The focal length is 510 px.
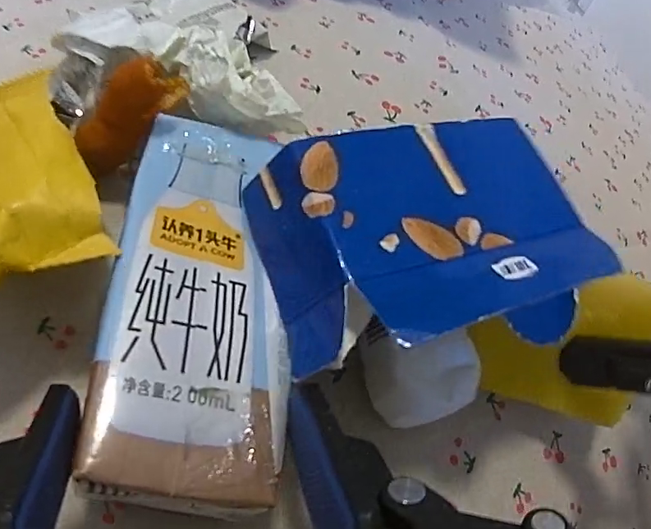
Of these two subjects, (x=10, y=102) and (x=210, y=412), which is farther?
(x=10, y=102)

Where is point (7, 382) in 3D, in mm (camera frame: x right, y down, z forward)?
(-97, 38, 132)

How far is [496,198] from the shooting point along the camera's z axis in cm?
15.0

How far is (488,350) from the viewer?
0.589 feet

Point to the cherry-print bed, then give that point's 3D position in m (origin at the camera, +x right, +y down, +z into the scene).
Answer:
[504,471], at (0.077, 0.081, 0.185)

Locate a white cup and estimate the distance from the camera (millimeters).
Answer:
(421, 387), 157 millimeters

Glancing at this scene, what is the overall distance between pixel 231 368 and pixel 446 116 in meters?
0.235

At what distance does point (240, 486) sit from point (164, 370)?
33 millimetres

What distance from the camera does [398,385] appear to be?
15.9 cm

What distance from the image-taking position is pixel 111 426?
0.101 metres

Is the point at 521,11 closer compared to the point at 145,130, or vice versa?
the point at 145,130

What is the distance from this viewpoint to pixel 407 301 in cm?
12.2

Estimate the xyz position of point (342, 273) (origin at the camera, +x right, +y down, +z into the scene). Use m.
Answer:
(0.004, 0.002, 0.127)

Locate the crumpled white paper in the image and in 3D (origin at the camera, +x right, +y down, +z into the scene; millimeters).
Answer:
(212, 59), at (-41, -80, 182)

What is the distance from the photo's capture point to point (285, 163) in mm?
144

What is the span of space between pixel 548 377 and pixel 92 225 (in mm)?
168

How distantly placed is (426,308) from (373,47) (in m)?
0.248

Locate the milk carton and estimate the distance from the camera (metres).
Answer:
(183, 321), 0.122 metres

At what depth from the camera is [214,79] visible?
0.179 meters

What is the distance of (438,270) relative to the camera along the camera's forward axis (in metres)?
0.130

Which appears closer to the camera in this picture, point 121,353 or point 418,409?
point 121,353
